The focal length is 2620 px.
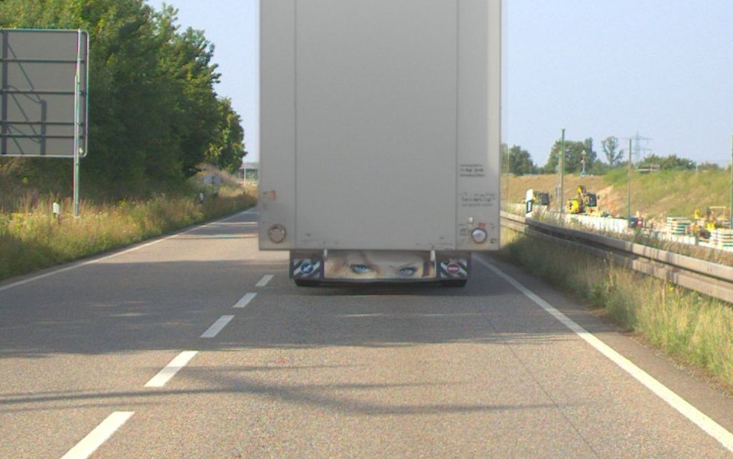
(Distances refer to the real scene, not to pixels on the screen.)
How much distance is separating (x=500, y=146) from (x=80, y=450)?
18.6 metres

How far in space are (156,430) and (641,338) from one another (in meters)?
9.72

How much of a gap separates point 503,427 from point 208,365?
5460 mm

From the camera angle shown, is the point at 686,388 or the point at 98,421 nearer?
the point at 98,421

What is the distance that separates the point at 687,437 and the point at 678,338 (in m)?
8.35

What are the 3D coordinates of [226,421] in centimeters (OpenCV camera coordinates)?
(-88, 119, 1641)

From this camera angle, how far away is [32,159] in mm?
77621

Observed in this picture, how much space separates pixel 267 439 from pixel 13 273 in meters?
23.3

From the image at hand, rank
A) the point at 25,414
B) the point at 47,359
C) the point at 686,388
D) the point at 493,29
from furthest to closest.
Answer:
the point at 493,29, the point at 47,359, the point at 686,388, the point at 25,414

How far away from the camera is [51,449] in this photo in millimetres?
14756

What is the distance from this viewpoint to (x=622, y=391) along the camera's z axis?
738 inches

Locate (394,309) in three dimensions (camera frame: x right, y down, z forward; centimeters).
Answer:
(33, 91, 3020)

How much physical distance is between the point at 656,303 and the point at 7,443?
12.2 meters

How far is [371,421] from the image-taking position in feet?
53.9

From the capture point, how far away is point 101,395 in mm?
18501

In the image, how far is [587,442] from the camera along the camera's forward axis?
15173mm

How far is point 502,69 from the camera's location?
107ft

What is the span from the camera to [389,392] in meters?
18.7

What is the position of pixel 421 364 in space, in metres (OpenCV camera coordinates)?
(0.44, 1.09, 21.36)

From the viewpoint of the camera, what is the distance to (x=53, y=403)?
58.4 feet

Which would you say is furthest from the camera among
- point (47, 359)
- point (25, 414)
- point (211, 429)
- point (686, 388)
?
point (47, 359)

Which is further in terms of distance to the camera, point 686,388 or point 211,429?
point 686,388
